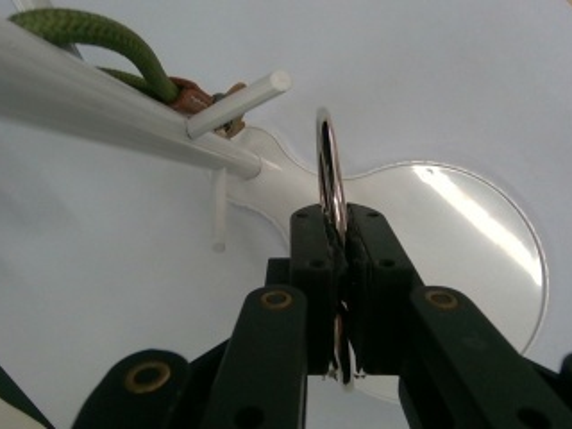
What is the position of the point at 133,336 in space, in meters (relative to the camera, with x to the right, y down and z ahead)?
(-0.122, 0.098, 0.314)

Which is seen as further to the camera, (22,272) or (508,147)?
(22,272)

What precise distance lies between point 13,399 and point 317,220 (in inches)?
17.56

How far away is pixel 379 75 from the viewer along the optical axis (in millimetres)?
272

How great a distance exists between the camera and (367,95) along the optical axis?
0.274 metres

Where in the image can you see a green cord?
[104, 36]

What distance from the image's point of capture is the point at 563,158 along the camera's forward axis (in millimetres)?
253

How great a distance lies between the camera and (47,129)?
98 mm

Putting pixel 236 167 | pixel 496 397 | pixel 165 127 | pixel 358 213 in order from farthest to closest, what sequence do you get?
1. pixel 236 167
2. pixel 165 127
3. pixel 358 213
4. pixel 496 397

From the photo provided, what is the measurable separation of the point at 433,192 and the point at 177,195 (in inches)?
7.40

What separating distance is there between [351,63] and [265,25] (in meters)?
0.069

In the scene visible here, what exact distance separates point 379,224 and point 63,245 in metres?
0.301

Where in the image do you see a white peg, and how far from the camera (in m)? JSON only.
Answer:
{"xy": [240, 100], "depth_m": 0.130}

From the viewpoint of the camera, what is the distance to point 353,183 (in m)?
0.272

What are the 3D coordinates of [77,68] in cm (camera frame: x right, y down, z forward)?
(-5.0, -3.5, 9.4)

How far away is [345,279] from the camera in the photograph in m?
0.093

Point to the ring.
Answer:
(329, 165)

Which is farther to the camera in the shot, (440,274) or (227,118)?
(440,274)

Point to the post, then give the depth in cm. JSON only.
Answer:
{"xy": [86, 100], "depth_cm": 9.7}

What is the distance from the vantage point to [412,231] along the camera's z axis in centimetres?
26.5

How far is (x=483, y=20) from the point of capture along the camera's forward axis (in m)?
0.258
